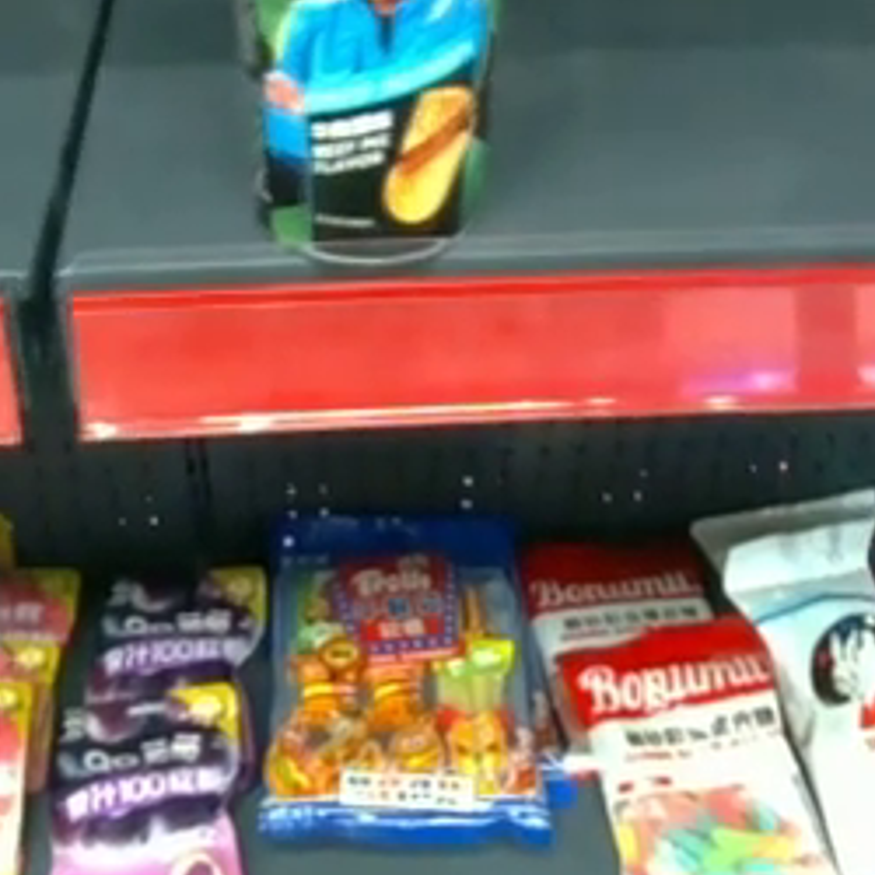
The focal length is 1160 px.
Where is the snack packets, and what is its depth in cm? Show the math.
Position in the image: (407, 684)
Edge pixels: (278, 682), (530, 682)
Span in pixels = 530 - 278 = 252 px
Actual span: about 15.1 cm
Depth = focal length * actual span / span in pixels = 1160 * 15.1 / 252 = 69.5 cm
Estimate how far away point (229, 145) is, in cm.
37.1
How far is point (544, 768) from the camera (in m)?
0.675
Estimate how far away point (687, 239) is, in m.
0.321
